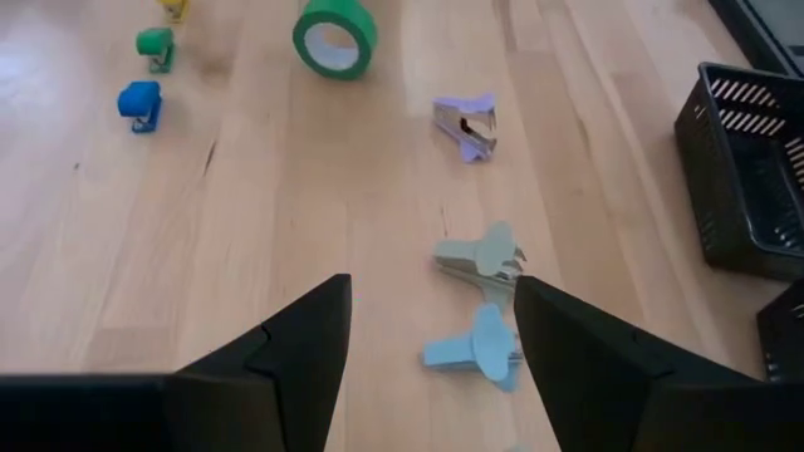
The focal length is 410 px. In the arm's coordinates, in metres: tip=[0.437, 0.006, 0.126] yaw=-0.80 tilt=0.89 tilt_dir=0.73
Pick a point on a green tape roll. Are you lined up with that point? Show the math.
Green tape roll: at (336, 62)
Going straight down, the gripper lands at: (404, 381)
Gap right in the image ≈ -0.057 m
Gap up in the image ≈ 0.237 m
Image right, in the arm's axes = (cos(yaw), sin(yaw)) = (cos(-0.80), sin(-0.80)) = (0.697, -0.717)
Image up, in the arm's axes = (-sin(yaw), cos(yaw)) = (0.717, 0.697)
Move = gap right * image right + gap up * image up = -0.057 * (0.697, -0.717) + 0.237 * (0.717, 0.697) = (0.130, 0.206) m
Goal = tip + move = (0.437, 0.006) + (0.130, 0.206) = (0.567, 0.212) m
Distance to move = sqrt(0.130^2 + 0.206^2) = 0.244 m
Lined up (within 0.02 m)? 0.244 >= 0.02, so no
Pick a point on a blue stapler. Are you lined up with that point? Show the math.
Blue stapler: at (138, 101)
Going straight down, the gripper lands at: (404, 381)
Gap right in the image ≈ -0.188 m
Gap up in the image ≈ 0.178 m
Image right, in the arm's axes = (cos(yaw), sin(yaw)) = (cos(-0.80), sin(-0.80)) = (0.697, -0.717)
Image up, in the arm's axes = (-sin(yaw), cos(yaw)) = (0.717, 0.697)
Move = gap right * image right + gap up * image up = -0.188 * (0.697, -0.717) + 0.178 * (0.717, 0.697) = (-0.003, 0.259) m
Goal = tip + move = (0.437, 0.006) + (-0.003, 0.259) = (0.434, 0.265) m
Distance to move = sqrt((-0.003)^2 + 0.259^2) = 0.259 m
Lined up (within 0.02 m)? 0.259 >= 0.02, so no
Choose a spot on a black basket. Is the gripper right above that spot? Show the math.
Black basket: at (738, 123)
Going straight down, the gripper lands at: (404, 381)
Gap right in the image ≈ 0.269 m
Gap up in the image ≈ 0.198 m
Image right, in the arm's axes = (cos(yaw), sin(yaw)) = (cos(-0.80), sin(-0.80)) = (0.697, -0.717)
Image up, in the arm's axes = (-sin(yaw), cos(yaw)) = (0.717, 0.697)
Move = gap right * image right + gap up * image up = 0.269 * (0.697, -0.717) + 0.198 * (0.717, 0.697) = (0.329, -0.055) m
Goal = tip + move = (0.437, 0.006) + (0.329, -0.055) = (0.766, -0.049) m
Distance to move = sqrt(0.329^2 + (-0.055)^2) = 0.334 m
Lined up (within 0.02 m)? 0.334 >= 0.02, so no
